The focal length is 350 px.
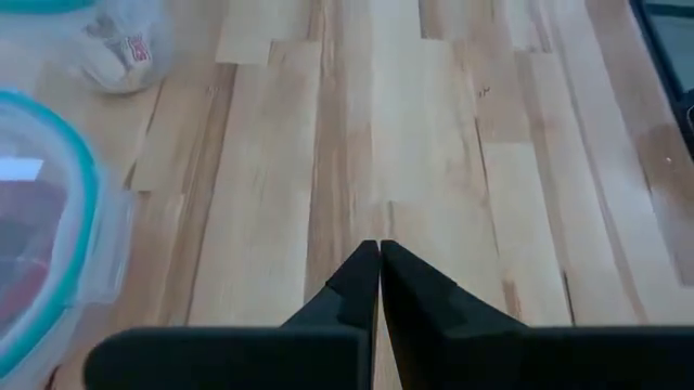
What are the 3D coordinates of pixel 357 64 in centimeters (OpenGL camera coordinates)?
(0.7, 12.1, -31.4)

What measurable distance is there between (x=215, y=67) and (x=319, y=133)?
11.2 cm

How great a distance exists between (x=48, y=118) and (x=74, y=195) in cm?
4.9

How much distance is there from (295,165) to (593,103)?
0.274 meters

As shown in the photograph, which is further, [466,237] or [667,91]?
[667,91]

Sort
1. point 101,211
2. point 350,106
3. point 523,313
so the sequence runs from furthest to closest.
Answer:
point 350,106 → point 523,313 → point 101,211

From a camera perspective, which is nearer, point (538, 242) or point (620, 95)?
point (538, 242)

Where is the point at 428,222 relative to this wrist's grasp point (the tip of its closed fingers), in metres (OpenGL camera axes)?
(0.047, 0.002, -0.146)

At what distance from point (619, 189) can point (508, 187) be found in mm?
94

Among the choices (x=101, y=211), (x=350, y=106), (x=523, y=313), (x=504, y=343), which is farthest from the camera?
(x=350, y=106)

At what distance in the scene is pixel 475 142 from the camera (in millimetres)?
289

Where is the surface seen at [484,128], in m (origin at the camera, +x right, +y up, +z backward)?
(0.113, 0.060, -0.295)

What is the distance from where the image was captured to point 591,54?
13.39 inches

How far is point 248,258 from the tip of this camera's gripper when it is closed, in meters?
0.150

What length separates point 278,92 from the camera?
0.295 m

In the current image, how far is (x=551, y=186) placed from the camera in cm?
27.6

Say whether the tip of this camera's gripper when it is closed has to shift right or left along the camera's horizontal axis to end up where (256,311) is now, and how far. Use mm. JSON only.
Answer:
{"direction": "left", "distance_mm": 70}

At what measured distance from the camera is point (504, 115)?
0.993 ft

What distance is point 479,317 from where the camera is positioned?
60 mm

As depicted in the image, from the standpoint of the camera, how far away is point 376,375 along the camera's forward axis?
213 mm

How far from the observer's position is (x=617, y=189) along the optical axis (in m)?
0.280

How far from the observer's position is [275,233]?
0.803ft

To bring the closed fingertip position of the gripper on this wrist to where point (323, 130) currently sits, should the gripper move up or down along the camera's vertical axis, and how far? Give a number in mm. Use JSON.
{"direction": "up", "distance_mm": 75}

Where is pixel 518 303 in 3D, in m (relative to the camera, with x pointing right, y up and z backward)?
(0.114, -0.071, -0.236)

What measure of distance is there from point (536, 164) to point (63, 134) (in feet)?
1.037

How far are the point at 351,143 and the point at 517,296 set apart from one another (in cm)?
16.3
